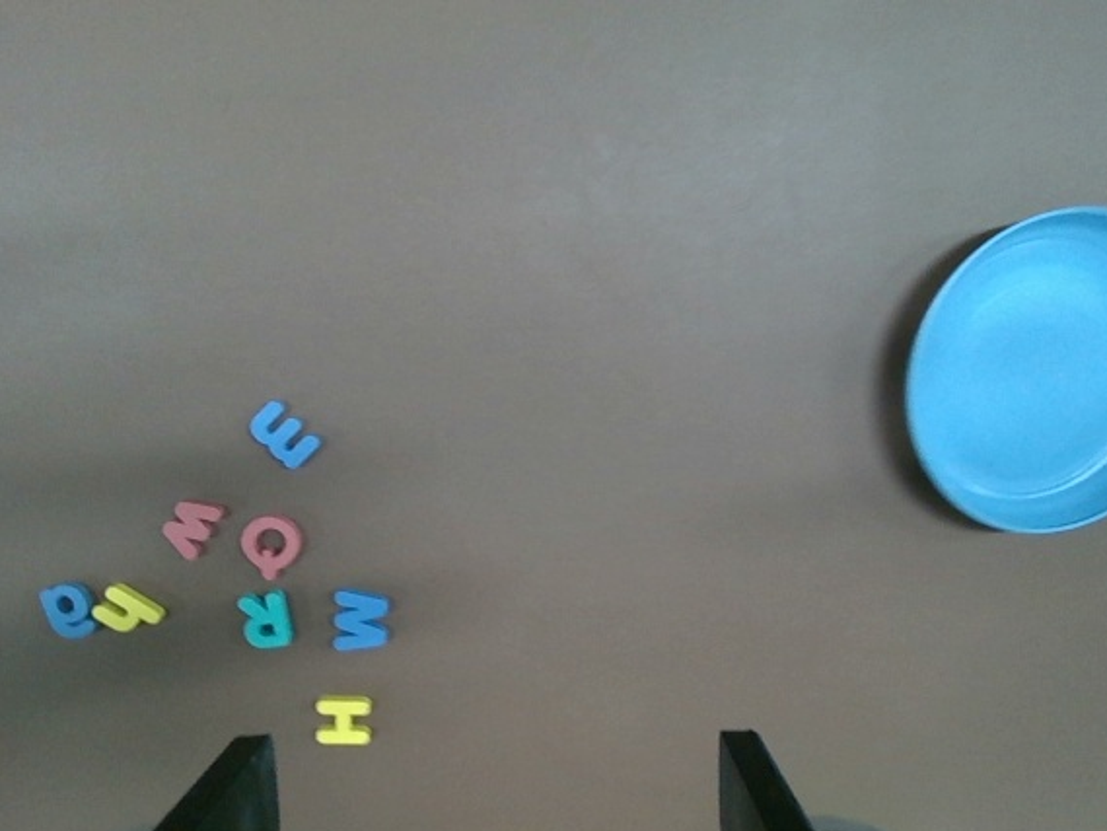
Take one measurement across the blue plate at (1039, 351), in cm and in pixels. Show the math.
True size ≈ 19.3 cm
Edge pixels: (1036, 216), (1036, 532)
Size in pixels = 532 - 216 = 316 px
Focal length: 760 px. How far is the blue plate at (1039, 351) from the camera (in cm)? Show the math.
Distance from the camera = focal length × true size / size in pixels = 760 × 19.3 / 316 = 46.4 cm
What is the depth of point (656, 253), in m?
0.44
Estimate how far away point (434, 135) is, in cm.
41.3
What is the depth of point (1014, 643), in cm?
51.5
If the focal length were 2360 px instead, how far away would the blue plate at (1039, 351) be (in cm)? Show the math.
Distance from the camera = focal length × true size / size in pixels = 2360 × 19.3 / 316 = 144.1 cm
